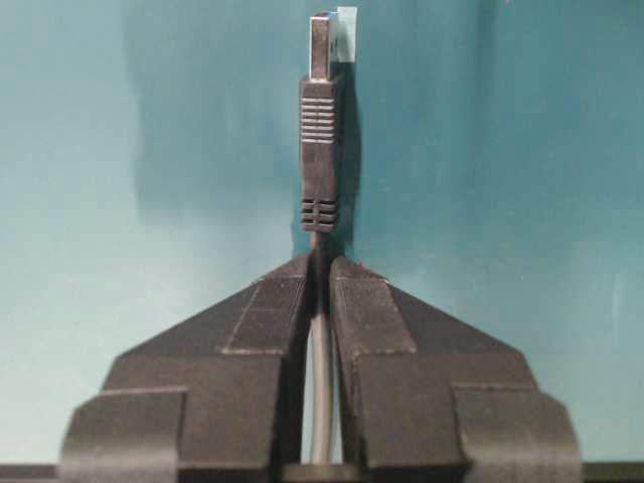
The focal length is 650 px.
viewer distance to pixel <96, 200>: 15.7 cm
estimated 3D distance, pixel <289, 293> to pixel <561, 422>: 5.9 cm
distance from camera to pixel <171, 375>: 8.6 cm
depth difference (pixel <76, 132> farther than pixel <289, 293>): 2.5 cm
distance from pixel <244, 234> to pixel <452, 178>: 5.1 cm
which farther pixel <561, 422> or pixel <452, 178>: pixel <452, 178>
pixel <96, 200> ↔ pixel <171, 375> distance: 8.3 cm
